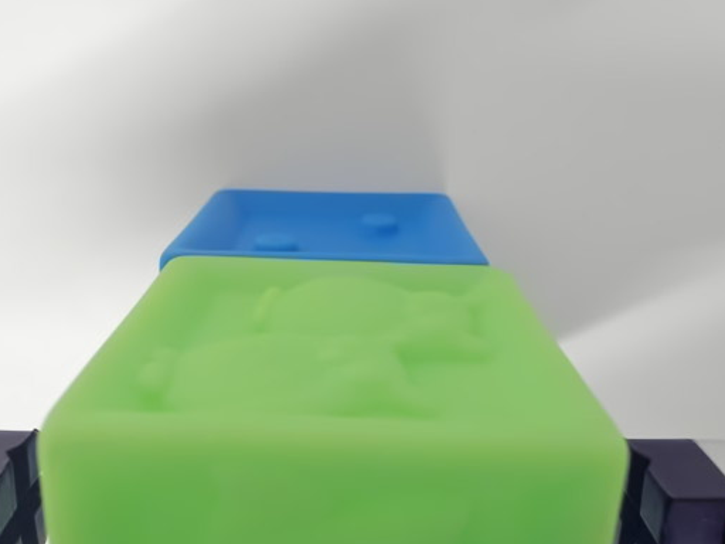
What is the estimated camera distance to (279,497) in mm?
69

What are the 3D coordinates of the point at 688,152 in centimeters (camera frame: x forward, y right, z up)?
(16.5, 7.4, 2.7)

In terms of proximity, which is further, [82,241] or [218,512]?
[82,241]

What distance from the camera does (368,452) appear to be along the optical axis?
0.223 feet

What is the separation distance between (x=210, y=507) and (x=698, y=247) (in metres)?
0.142

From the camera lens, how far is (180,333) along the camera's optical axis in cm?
8.5

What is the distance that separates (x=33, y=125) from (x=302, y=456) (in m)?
0.126

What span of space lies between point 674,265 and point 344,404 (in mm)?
126

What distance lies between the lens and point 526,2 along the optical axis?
154 millimetres

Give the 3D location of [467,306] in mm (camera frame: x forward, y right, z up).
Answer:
(96, 14, -5)

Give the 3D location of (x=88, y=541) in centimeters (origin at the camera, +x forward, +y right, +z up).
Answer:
(7.0, -2.7, -2.6)

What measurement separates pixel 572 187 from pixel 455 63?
0.040m

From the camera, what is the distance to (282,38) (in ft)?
0.511

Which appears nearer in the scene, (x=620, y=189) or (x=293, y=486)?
(x=293, y=486)

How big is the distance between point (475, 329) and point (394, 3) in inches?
3.57

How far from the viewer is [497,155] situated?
0.164 meters

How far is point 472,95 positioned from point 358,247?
4.9 cm

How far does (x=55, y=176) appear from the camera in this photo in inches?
6.47

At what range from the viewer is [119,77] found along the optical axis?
15.8 cm

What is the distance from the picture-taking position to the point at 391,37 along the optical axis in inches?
6.14
